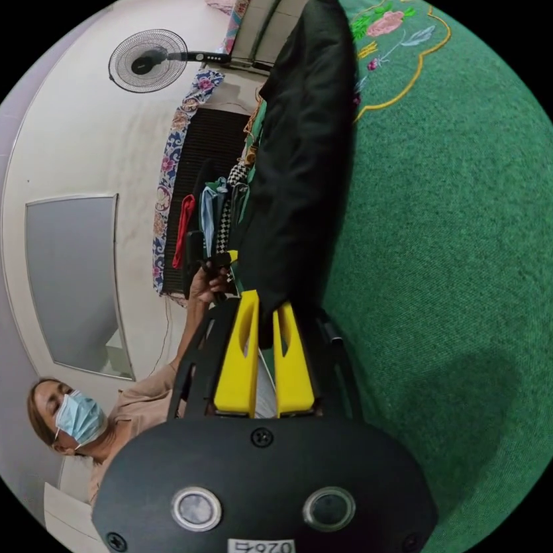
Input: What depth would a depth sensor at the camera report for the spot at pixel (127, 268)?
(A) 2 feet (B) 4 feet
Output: (B) 4 feet
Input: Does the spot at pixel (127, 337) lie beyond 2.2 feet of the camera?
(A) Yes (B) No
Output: (A) Yes
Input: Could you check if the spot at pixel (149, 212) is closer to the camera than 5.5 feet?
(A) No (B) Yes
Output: (B) Yes
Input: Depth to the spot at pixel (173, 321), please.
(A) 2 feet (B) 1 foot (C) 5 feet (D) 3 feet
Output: (C) 5 feet
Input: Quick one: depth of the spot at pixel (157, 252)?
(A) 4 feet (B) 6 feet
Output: (A) 4 feet
